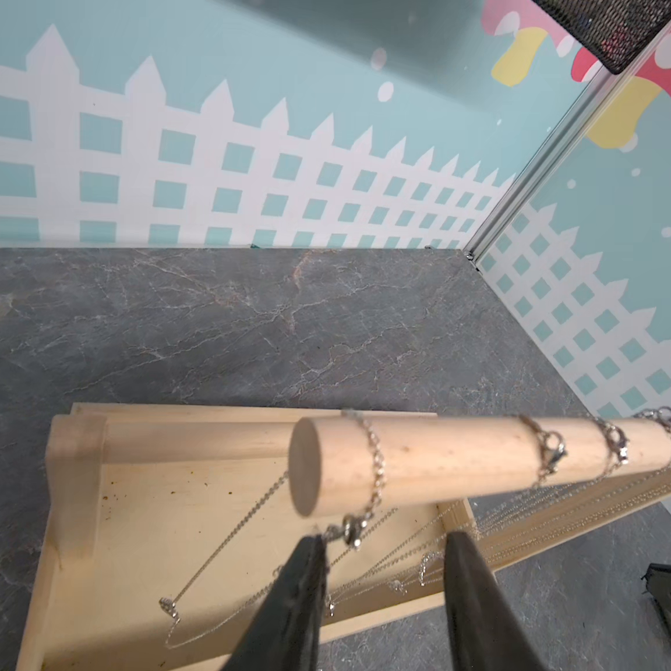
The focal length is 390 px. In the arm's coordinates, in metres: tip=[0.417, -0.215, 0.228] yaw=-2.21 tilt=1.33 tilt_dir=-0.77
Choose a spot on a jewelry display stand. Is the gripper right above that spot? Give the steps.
Jewelry display stand: pixel (156, 474)
Spot straight below the gripper: (377, 559)
Gap right in the picture ~ -0.069 m
Gap up in the picture ~ 0.108 m
Picture right, in the arm's axes = (cos(yaw), sin(yaw)) = (cos(-2.21), sin(-2.21)) = (-0.597, -0.803)
Picture up, in the arm's axes = (-sin(yaw), cos(yaw)) = (0.803, -0.597)
Move = gap right * picture right + gap up * picture up = -0.069 * (-0.597, -0.803) + 0.108 * (0.803, -0.597) = (0.128, -0.009) m
Goal = tip + move = (0.417, -0.215) + (0.128, -0.009) = (0.545, -0.224) m
Distance to move = sqrt(0.128**2 + (-0.009)**2) = 0.128 m
Lined up (within 0.02 m)? 0.128 >= 0.02, so no
